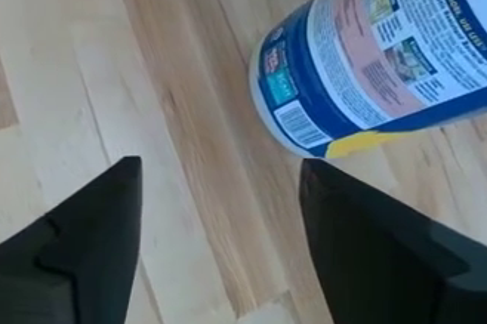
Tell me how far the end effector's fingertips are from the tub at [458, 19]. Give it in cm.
15.5 centimeters

